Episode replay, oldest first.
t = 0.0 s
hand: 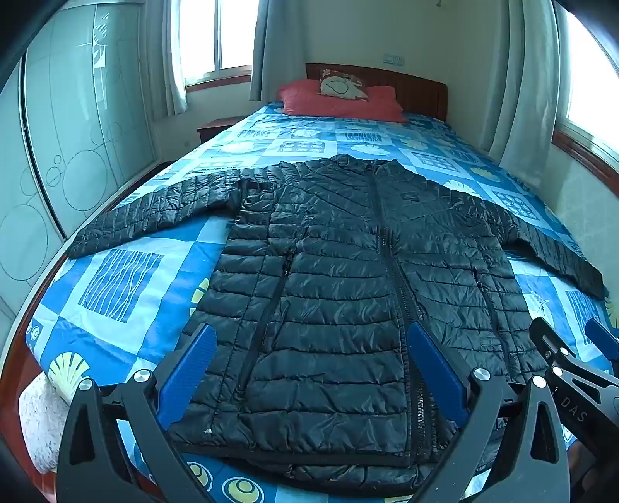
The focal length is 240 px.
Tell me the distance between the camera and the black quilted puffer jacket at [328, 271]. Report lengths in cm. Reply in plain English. Somewhere near 31.8 centimeters.
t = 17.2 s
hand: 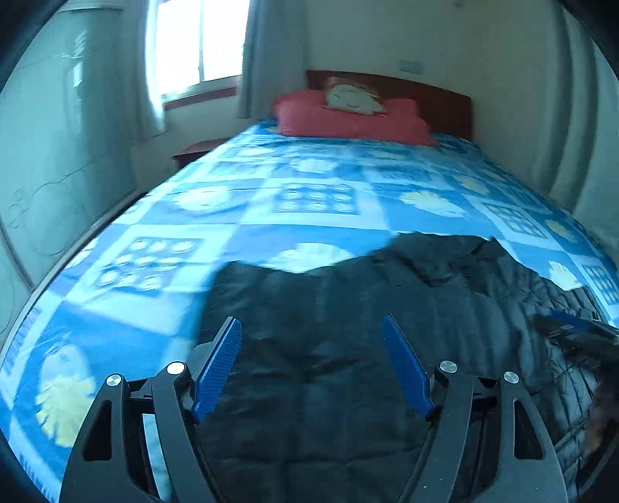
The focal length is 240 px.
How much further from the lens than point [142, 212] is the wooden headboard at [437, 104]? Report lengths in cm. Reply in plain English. Roughly 75.0 centimeters farther from the camera.
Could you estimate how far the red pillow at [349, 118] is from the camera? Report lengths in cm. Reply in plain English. The red pillow at [349, 118] sits about 101.0 centimeters away.
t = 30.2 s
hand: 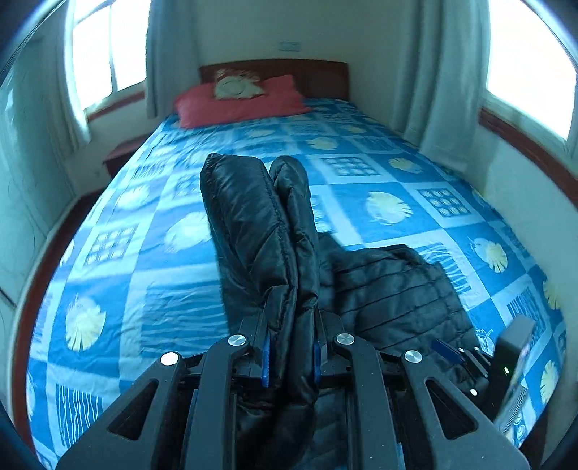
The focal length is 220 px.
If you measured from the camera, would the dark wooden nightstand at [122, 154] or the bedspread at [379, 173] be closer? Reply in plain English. Going with the bedspread.
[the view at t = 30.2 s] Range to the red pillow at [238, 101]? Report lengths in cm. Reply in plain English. Maybe 113.0 centimeters.
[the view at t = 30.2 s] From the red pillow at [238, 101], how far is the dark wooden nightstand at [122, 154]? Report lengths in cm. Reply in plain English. They're about 92.8 centimeters apart.
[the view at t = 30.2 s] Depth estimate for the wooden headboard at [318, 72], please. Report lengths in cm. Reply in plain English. 135.4 centimeters.
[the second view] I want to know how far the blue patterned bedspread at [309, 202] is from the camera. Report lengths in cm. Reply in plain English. The camera is 43.5 centimeters from the blue patterned bedspread at [309, 202].
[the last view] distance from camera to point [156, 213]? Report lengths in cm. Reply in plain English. Maybe 52.4 centimeters.
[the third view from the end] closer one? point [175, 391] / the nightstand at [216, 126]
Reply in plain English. Point [175, 391] is closer to the camera.
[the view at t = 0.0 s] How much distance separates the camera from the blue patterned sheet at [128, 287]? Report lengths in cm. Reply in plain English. I'd estimate 29.7 centimeters.
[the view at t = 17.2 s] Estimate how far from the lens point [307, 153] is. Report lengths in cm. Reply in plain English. About 73.0 centimeters.
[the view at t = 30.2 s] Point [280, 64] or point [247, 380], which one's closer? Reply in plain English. Point [247, 380] is nearer the lens.
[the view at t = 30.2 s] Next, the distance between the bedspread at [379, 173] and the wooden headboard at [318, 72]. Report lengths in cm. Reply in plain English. Straight line: 128.9 centimeters.
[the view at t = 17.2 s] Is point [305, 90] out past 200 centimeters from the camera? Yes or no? No.
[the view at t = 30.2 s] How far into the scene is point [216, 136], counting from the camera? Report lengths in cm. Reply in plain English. Its depth is about 93.4 centimeters.
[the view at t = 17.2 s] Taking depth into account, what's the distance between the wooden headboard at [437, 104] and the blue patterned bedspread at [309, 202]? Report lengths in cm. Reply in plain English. Roughly 143.9 centimeters.
